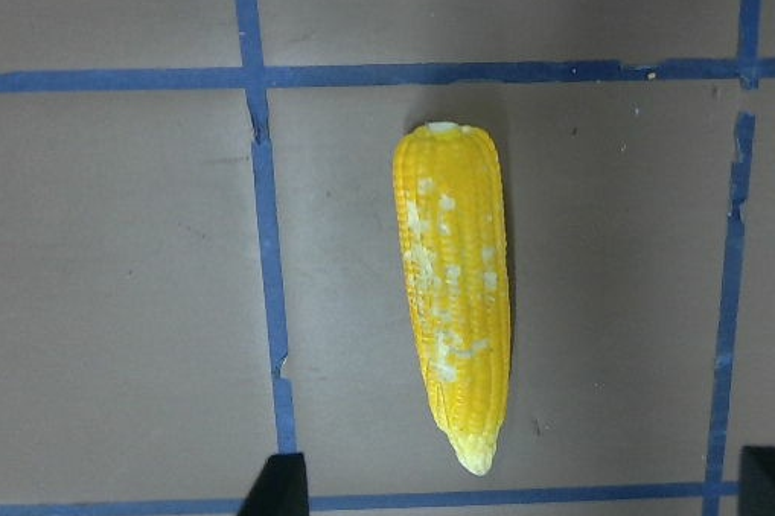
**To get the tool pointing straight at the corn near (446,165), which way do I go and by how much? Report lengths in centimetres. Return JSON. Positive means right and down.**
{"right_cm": -2.0, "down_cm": -6.2}

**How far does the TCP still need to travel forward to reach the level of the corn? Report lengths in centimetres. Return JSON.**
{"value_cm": 15.5}

